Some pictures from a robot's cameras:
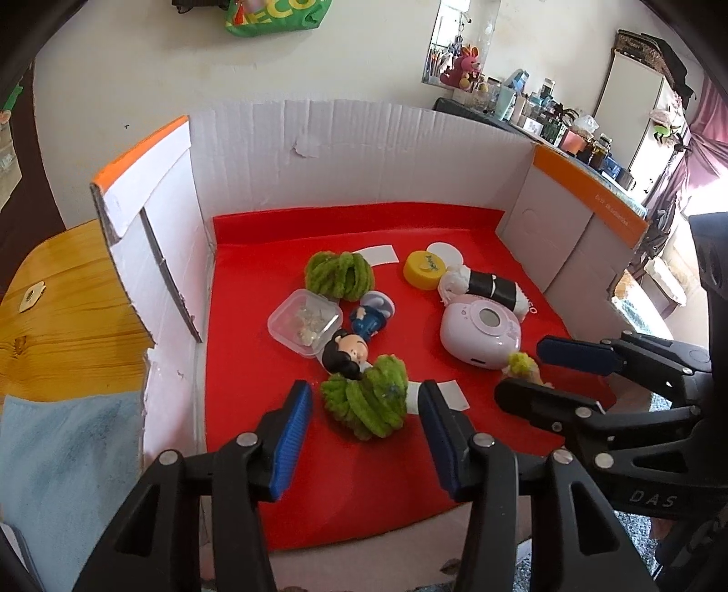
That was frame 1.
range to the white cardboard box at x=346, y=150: 17cm
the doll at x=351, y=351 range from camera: 13cm
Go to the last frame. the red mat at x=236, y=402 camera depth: 12cm
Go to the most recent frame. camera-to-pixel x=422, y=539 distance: 9cm
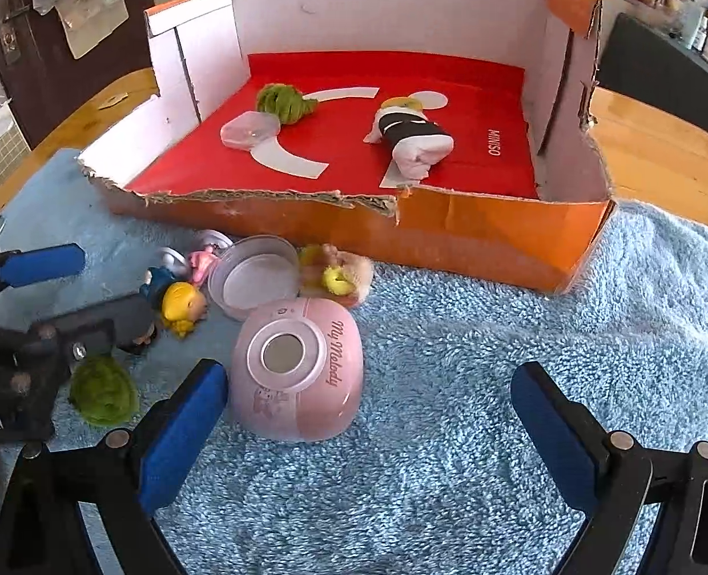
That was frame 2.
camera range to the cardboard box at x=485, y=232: 11cm
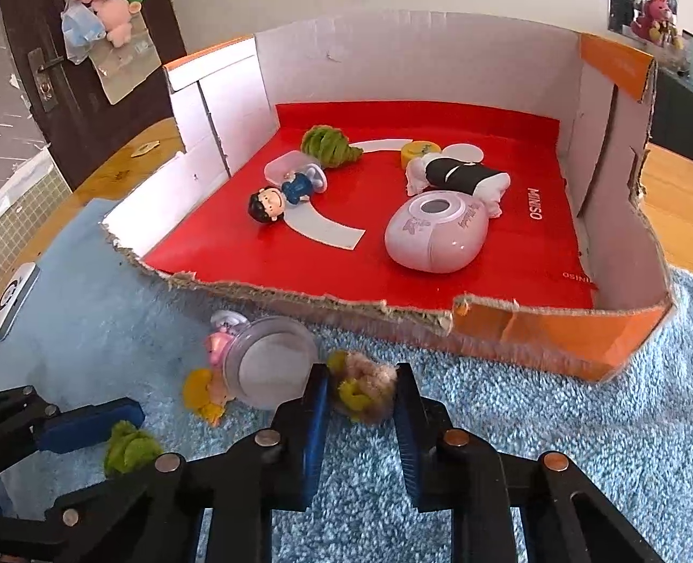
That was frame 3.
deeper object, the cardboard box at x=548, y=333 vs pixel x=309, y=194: pixel x=309, y=194
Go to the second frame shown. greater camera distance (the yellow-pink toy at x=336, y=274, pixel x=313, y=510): the yellow-pink toy at x=336, y=274
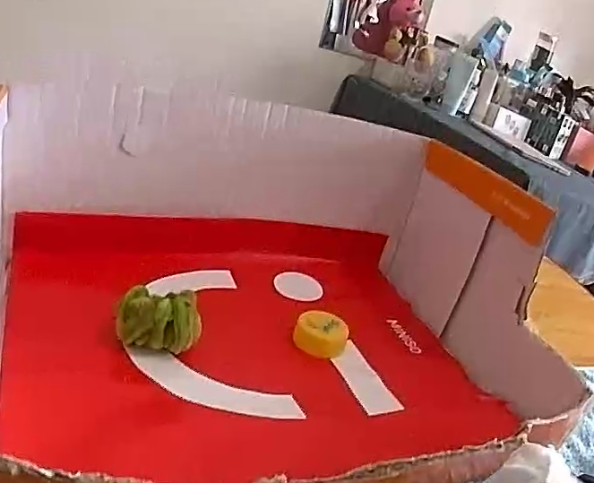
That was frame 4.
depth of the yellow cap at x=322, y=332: 29cm
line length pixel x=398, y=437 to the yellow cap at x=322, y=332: 7cm
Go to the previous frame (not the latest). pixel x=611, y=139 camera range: 12cm
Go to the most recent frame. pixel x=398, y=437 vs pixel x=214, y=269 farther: pixel x=214, y=269
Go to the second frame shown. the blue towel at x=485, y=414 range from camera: 11cm
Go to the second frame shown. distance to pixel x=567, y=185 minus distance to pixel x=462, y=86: -11cm
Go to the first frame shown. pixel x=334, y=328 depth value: 14cm
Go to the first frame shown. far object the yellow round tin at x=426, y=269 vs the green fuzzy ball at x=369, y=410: the yellow round tin
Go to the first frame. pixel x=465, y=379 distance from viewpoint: 15cm
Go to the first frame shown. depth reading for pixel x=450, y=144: 18cm
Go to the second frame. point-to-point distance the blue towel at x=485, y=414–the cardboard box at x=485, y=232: 6cm
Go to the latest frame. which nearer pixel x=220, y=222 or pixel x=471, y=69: pixel x=220, y=222
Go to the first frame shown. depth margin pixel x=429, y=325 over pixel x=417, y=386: 3cm
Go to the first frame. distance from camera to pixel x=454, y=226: 24cm
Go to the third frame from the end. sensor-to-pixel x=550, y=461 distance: 8cm
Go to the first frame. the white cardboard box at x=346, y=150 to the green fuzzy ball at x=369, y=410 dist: 16cm
